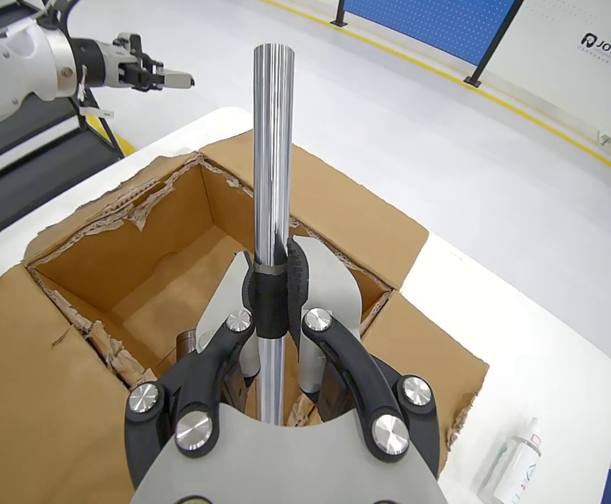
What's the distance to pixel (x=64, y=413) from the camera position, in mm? 189 millimeters
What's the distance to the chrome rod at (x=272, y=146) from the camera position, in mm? 108 millimeters
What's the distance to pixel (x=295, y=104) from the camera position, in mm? 1828 millimeters
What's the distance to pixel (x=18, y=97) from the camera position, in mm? 271 millimeters
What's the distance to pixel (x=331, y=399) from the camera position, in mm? 84 millimeters
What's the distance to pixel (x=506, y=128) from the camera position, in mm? 2011 millimeters
